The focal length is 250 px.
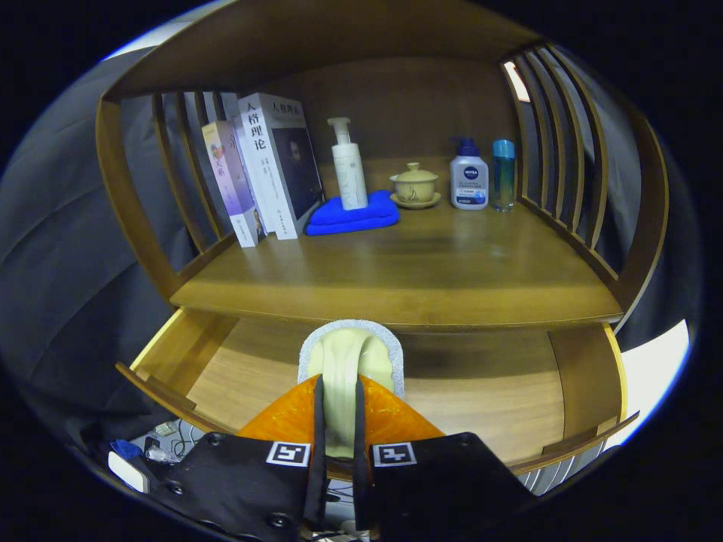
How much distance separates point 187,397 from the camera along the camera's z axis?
22.9cm

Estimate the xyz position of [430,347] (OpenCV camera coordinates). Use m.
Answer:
(0.088, 0.108, 0.287)

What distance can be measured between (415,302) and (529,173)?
1.266ft

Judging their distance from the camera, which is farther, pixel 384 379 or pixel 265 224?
pixel 265 224

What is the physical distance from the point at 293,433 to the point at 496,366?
26.3 cm

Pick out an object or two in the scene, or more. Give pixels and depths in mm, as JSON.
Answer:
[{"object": "white pump bottle", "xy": [349, 165], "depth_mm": 357}, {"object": "lidded cup", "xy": [415, 184], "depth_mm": 365}, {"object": "slim blue bottle", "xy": [504, 173], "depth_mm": 318}, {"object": "drawer", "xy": [497, 391], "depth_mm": 215}, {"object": "folded blue cloth", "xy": [355, 214], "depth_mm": 348}, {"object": "white lotion bottle", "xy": [468, 177], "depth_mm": 340}]

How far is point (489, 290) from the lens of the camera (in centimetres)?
20.3

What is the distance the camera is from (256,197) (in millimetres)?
336

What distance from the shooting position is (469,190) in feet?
1.158

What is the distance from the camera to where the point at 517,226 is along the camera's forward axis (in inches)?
12.23

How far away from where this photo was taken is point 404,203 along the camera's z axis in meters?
0.390

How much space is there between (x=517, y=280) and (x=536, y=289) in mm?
23

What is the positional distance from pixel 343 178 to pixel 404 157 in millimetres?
145

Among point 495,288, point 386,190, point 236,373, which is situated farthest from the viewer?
point 386,190

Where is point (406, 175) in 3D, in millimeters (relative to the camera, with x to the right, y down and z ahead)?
(76, -180, 376)

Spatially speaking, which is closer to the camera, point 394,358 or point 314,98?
point 394,358

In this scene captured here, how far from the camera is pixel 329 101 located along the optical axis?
36.6 centimetres

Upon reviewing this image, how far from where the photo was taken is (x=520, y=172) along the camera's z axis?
0.361 metres
